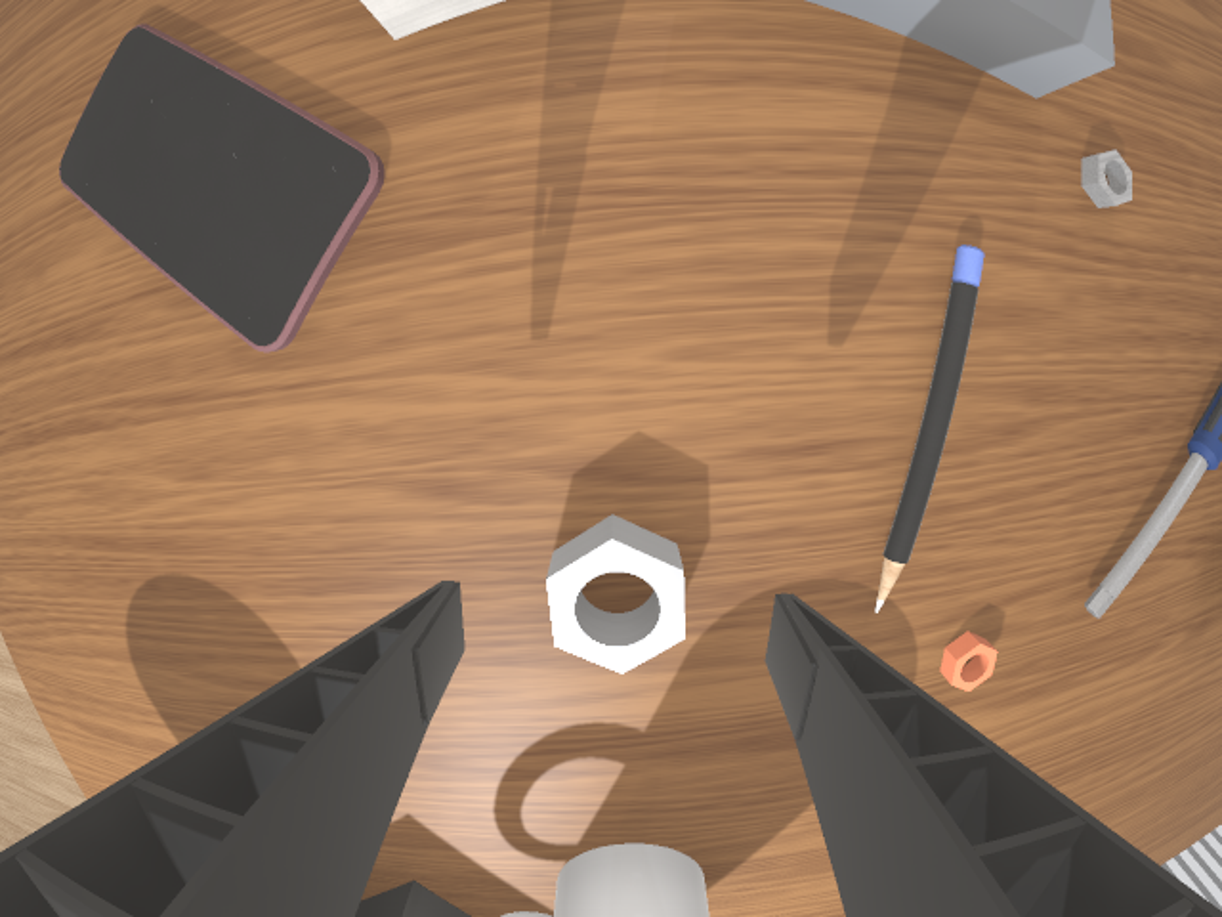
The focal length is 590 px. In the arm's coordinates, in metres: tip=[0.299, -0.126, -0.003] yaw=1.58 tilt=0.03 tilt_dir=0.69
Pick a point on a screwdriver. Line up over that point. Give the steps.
Screwdriver: pixel (1201, 459)
Spot straight below the gripper: (616, 567)
Error right in the picture ≈ 0.245 m
Error up in the picture ≈ 0.036 m
Picture right, in the arm's axes = (cos(yaw), sin(yaw)) = (cos(1.58), sin(1.58)) = (-0.009, 1.000)
Picture up, in the arm's axes = (-sin(yaw), cos(yaw)) = (-1.000, -0.009)
Move = error right × picture right + error up × picture up = 0.245 × (-0.009, 1.000) + 0.036 × (-1.000, -0.009) = (-0.038, 0.245) m
Goal = tip + move = (0.299, -0.126) + (-0.038, 0.245) = (0.261, 0.119) m
Length of the move = √((-0.038)² + 0.245²) = 0.248 m
Lined up to begin with (within 0.02 m)? 0.248 ≥ 0.02, so no
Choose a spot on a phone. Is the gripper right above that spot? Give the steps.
Phone: pixel (218, 184)
Spot straight below the gripper: (616, 567)
Error right in the picture ≈ -0.130 m
Error up in the picture ≈ 0.114 m
Picture right, in the arm's axes = (cos(yaw), sin(yaw)) = (cos(1.58), sin(1.58)) = (-0.009, 1.000)
Picture up, in the arm's axes = (-sin(yaw), cos(yaw)) = (-1.000, -0.009)
Move = error right × picture right + error up × picture up = -0.130 × (-0.009, 1.000) + 0.114 × (-1.000, -0.009) = (-0.113, -0.131) m
Goal = tip + move = (0.299, -0.126) + (-0.113, -0.131) = (0.186, -0.257) m
Length of the move = √((-0.113)² + (-0.131)²) = 0.173 m
Lined up (within 0.02 m)? 0.173 ≥ 0.02, so no
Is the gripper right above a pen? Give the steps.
Pen: pixel (934, 415)
Spot straight below the gripper: (616, 567)
Error right in the picture ≈ 0.096 m
Error up in the picture ≈ 0.044 m
Picture right, in the arm's axes = (cos(yaw), sin(yaw)) = (cos(1.58), sin(1.58)) = (-0.009, 1.000)
Picture up, in the arm's axes = (-sin(yaw), cos(yaw)) = (-1.000, -0.009)
Move = error right × picture right + error up × picture up = 0.096 × (-0.009, 1.000) + 0.044 × (-1.000, -0.009) = (-0.045, 0.096) m
Goal = tip + move = (0.299, -0.126) + (-0.045, 0.096) = (0.254, -0.030) m
Length of the move = √((-0.045)² + 0.096²) = 0.106 m
Lined up (within 0.02 m)? 0.106 ≥ 0.02, so no
